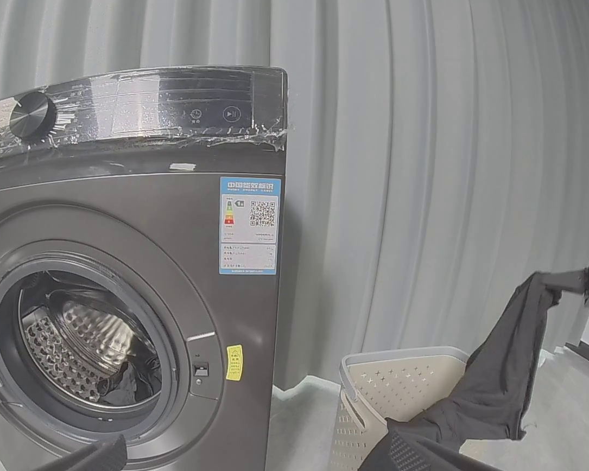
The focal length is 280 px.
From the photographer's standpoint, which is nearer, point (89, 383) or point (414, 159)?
point (89, 383)

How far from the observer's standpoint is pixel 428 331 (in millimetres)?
1070

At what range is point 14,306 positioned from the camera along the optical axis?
319 millimetres

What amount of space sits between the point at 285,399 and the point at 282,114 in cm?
94.5

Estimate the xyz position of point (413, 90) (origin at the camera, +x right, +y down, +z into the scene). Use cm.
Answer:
(41.3, -50.7, 92.9)

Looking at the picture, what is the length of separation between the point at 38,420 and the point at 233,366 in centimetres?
38.6

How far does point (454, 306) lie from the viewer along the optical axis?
1.123 m

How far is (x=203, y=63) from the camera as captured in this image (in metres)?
0.797

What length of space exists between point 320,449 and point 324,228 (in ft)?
2.326

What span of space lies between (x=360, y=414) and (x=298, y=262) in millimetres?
502

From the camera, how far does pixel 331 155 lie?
0.946 meters

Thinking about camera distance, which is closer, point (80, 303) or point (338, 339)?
point (80, 303)

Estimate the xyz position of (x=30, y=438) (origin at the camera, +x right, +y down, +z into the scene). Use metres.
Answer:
(-0.473, 0.345, 0.282)

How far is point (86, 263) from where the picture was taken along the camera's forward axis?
0.290 meters

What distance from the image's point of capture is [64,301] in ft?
1.834

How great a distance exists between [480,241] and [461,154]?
14.14 inches

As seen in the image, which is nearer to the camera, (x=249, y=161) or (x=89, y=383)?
(x=249, y=161)

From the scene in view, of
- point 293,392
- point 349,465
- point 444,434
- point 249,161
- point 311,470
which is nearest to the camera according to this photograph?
point 249,161

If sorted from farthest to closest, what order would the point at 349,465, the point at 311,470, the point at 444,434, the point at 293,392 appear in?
1. the point at 293,392
2. the point at 311,470
3. the point at 349,465
4. the point at 444,434

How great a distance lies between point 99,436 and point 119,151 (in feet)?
1.457

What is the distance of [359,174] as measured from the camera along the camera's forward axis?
3.083 feet

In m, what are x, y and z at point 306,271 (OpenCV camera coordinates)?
(0.039, 0.116, 0.913)

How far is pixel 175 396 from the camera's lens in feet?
1.091
